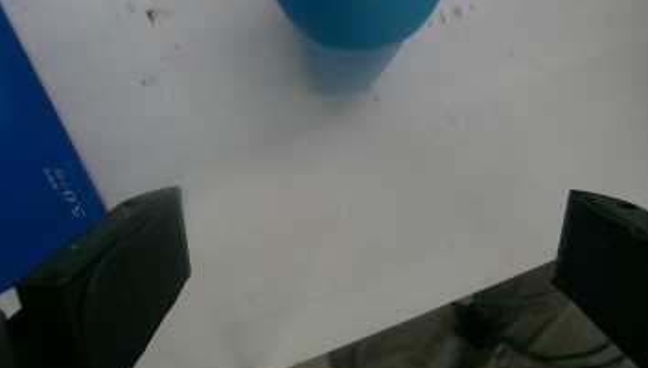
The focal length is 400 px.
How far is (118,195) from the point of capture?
0.883ft

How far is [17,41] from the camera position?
0.815 feet

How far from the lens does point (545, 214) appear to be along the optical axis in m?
0.274

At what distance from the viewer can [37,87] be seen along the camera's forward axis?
0.250 meters

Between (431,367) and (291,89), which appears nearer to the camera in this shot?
(291,89)

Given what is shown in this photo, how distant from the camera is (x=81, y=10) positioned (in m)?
0.250

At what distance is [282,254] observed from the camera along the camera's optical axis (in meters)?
0.277

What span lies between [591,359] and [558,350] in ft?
0.101

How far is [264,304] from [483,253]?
157 mm

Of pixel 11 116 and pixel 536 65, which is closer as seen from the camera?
pixel 11 116

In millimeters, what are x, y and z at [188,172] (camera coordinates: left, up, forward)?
(90, 8, 267)

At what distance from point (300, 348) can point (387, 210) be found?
11.7 cm

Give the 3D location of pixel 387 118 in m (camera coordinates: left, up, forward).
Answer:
(-0.042, 0.043, 0.263)

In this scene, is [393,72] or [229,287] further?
[229,287]

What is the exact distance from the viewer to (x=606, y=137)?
0.266 m

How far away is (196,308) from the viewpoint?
0.928 ft

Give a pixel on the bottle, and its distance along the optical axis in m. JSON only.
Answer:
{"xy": [358, 10], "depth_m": 0.114}

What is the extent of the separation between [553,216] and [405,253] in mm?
106
